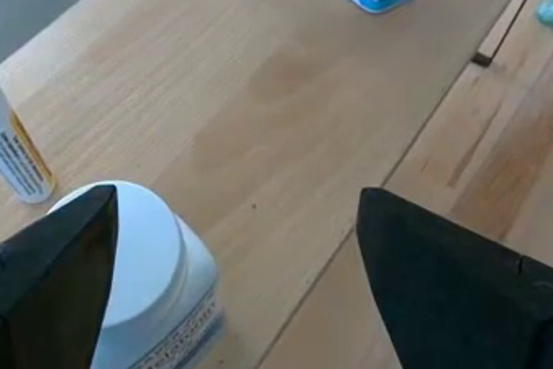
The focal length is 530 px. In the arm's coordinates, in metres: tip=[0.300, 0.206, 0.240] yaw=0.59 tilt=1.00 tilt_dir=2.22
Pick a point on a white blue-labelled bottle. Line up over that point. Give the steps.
White blue-labelled bottle: at (148, 297)
Where the gripper would land: (257, 348)
Error right in the image ≈ -0.025 m
Error up in the image ≈ -0.009 m (measured in the arm's xy plane; from this camera angle, the point appears above the landing spot)
Image right, in the arm's axes = (cos(yaw), sin(yaw)) = (cos(0.59), sin(0.59)) = (0.831, 0.556)
Image up, in the arm's axes = (-sin(yaw), cos(yaw)) = (-0.556, 0.831)
Move = error right · image right + error up · image up = -0.025 · (0.831, 0.556) + (-0.009) · (-0.556, 0.831) = (-0.016, -0.021) m
New position = tip + move = (0.300, 0.206) + (-0.016, -0.021) = (0.284, 0.185) m
Distance to move = √((-0.016)² + (-0.021)²) = 0.026 m
Already lined up (within 0.02 m)? 0.026 ≥ 0.02, so no
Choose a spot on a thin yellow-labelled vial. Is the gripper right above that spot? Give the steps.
Thin yellow-labelled vial: at (0, 136)
Where the gripper would land: (257, 348)
Error right in the image ≈ -0.089 m
Error up in the image ≈ 0.062 m
Image right, in the arm's axes = (cos(yaw), sin(yaw)) = (cos(0.59), sin(0.59)) = (0.831, 0.556)
Image up, in the arm's axes = (-sin(yaw), cos(yaw)) = (-0.556, 0.831)
Move = error right · image right + error up · image up = -0.089 · (0.831, 0.556) + 0.062 · (-0.556, 0.831) = (-0.108, 0.002) m
New position = tip + move = (0.300, 0.206) + (-0.108, 0.002) = (0.192, 0.208) m
Distance to move = √((-0.108)² + 0.002²) = 0.108 m
Lined up (within 0.02 m)? 0.108 ≥ 0.02, so no
